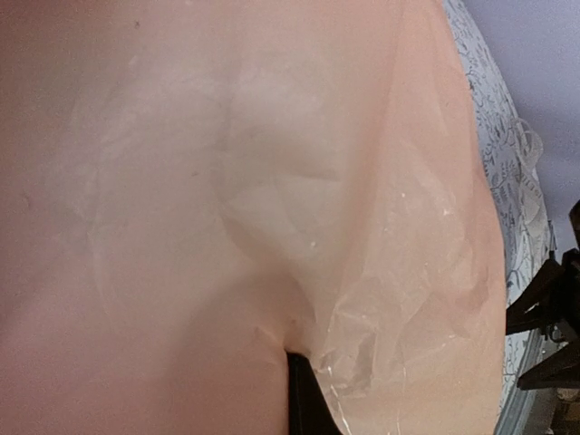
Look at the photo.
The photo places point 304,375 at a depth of 7.8 centimeters.
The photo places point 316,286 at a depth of 11.3 centimeters.
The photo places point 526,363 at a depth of 28.3 centimeters.
